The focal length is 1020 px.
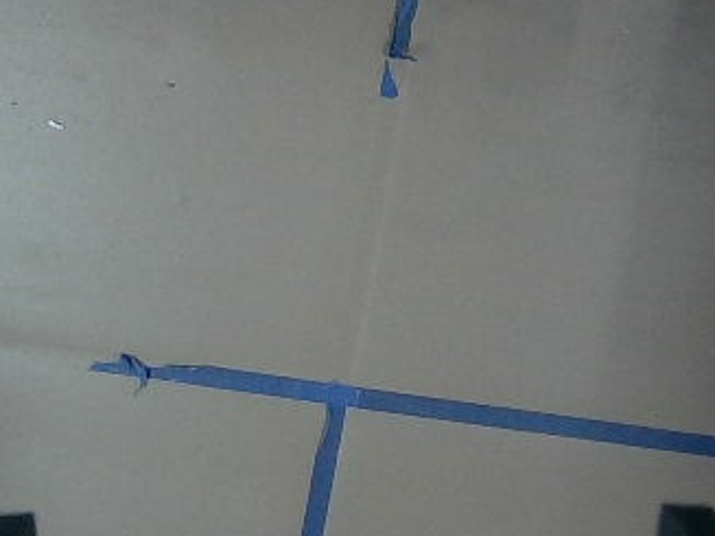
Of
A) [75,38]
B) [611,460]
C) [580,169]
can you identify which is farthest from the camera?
[611,460]

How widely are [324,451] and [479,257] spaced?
4.52 inches

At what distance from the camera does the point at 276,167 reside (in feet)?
1.425

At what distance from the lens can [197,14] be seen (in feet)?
1.349

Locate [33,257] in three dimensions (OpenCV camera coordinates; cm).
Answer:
(-14.2, -0.4, 43.8)

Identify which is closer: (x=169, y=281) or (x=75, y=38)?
(x=75, y=38)

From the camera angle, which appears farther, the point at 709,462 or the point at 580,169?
the point at 709,462

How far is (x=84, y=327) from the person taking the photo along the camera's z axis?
17.73 inches

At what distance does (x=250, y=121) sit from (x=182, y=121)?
1.14 inches

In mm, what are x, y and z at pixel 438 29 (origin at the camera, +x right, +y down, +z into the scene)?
(34, -99, 421)

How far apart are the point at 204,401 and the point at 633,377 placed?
7.59 inches

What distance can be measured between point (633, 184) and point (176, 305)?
0.674ft

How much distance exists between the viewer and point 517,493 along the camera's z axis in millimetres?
490

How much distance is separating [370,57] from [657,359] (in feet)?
0.616

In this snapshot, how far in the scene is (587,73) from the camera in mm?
431

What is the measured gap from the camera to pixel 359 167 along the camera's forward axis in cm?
43.7

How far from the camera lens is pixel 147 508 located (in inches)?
18.90

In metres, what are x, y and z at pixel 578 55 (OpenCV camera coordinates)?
(0.092, -0.089, 0.429)

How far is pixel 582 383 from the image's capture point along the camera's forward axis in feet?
1.560

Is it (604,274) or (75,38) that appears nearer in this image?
(75,38)

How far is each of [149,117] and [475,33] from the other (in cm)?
14.1

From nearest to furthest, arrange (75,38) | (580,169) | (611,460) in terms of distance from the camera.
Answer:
(75,38), (580,169), (611,460)

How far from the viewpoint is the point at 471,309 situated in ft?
1.511
